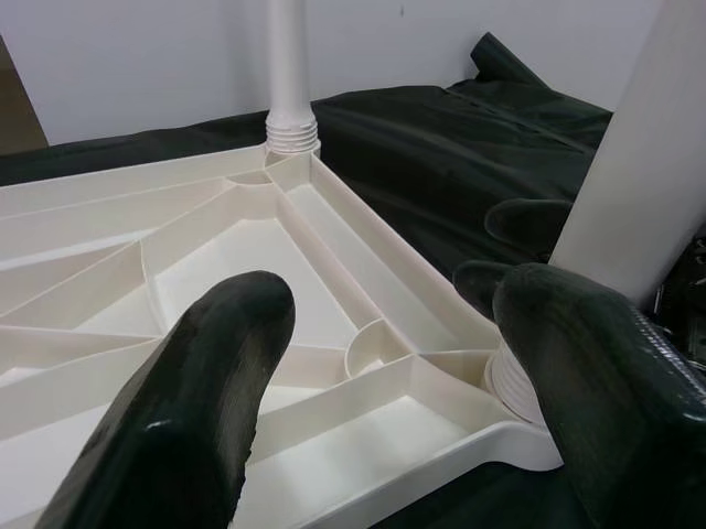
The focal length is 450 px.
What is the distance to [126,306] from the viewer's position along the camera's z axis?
300mm

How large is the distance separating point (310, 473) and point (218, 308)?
0.16m

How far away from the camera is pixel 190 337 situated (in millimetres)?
68

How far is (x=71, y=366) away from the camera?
0.741 ft

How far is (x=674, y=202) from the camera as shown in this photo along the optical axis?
14.4 cm

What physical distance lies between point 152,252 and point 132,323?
0.193ft

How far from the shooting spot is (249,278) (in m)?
0.09

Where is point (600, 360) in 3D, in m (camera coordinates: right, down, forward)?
(0.035, 0.014, 0.066)

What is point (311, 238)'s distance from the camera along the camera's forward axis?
0.34 metres

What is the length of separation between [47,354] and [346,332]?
0.17 meters

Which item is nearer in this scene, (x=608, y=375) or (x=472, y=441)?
(x=608, y=375)

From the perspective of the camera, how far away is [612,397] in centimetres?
6.3

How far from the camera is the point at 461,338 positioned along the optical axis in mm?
280

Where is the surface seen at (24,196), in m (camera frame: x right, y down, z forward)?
(-0.261, -0.055, 0.353)

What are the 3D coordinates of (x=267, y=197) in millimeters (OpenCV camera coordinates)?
(-80, -60, 397)

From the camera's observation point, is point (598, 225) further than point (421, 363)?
No

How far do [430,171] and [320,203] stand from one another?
11.7 centimetres

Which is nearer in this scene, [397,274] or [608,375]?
[608,375]

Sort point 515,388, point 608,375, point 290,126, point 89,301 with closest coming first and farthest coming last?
point 608,375, point 515,388, point 89,301, point 290,126

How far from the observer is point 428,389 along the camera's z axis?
23.9 centimetres

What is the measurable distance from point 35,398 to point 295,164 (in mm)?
291

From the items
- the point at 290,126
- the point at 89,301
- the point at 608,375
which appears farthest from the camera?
the point at 290,126

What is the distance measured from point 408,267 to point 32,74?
0.45 metres
